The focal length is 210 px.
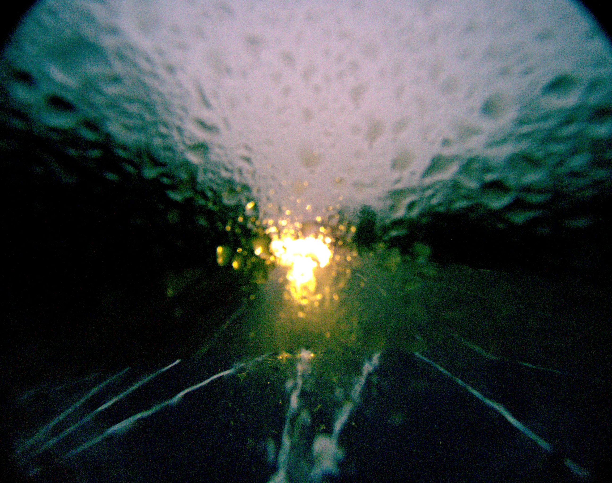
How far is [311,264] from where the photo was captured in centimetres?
276

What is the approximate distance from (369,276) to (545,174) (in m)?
15.2

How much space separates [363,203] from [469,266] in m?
53.5

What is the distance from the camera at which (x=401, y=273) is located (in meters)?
9.87

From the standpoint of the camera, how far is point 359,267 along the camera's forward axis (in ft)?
40.8

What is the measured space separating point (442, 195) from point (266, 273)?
38216 mm

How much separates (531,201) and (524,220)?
374cm

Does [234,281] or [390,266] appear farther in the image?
[390,266]

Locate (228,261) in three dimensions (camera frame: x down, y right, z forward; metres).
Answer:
(1.49, -6.67, 18.25)

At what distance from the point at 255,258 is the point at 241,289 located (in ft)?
51.4

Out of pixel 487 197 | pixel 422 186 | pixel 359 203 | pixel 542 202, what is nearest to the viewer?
pixel 542 202

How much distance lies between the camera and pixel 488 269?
10158 mm

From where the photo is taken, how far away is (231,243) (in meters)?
18.9

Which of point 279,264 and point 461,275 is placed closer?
point 461,275

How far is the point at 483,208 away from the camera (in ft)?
59.5

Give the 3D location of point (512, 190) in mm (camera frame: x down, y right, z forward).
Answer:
(-3702, 14251, 14884)

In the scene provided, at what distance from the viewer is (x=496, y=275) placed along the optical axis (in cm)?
878

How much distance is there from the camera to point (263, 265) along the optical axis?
15.1m

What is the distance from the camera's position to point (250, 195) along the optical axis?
60.3 metres

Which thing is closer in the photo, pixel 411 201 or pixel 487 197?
pixel 487 197

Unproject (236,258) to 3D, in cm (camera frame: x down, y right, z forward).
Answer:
(146, -697, 2111)

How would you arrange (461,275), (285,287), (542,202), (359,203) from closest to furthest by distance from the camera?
(285,287) < (461,275) < (542,202) < (359,203)

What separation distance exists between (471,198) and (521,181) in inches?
129
